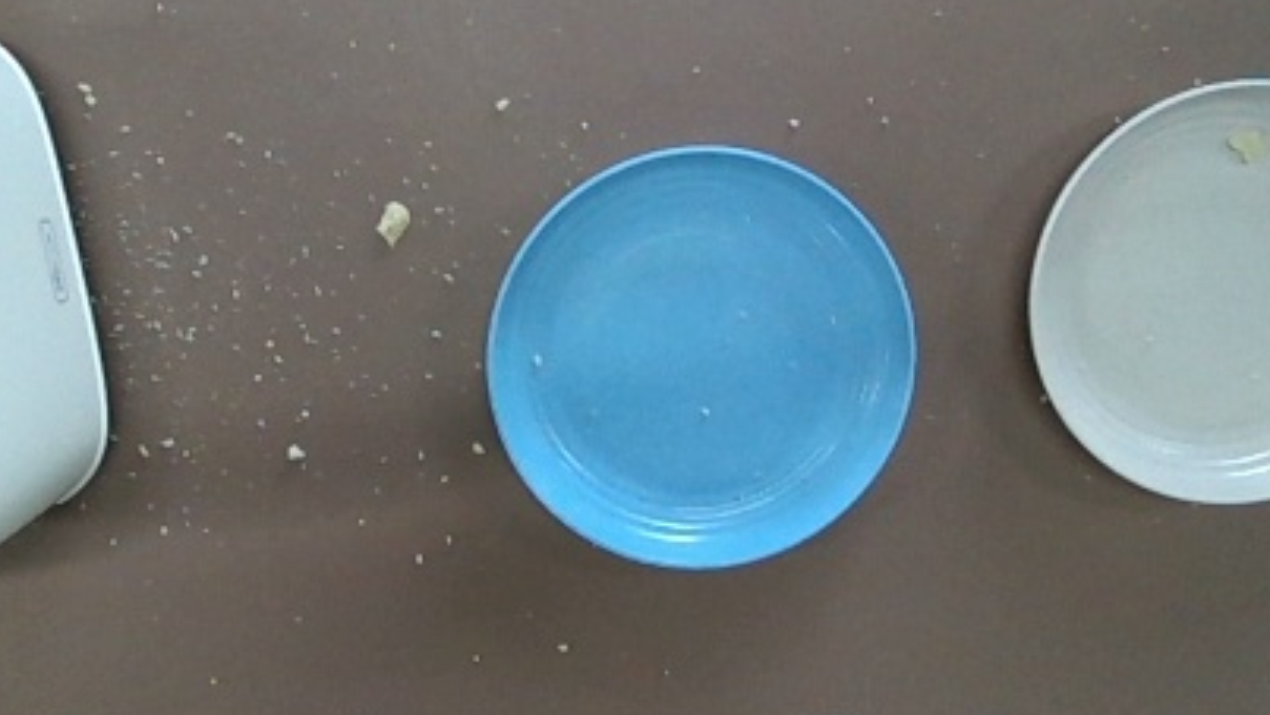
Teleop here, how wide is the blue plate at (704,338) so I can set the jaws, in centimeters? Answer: 19.6 centimeters
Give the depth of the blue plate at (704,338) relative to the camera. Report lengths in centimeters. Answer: 57.9 centimeters
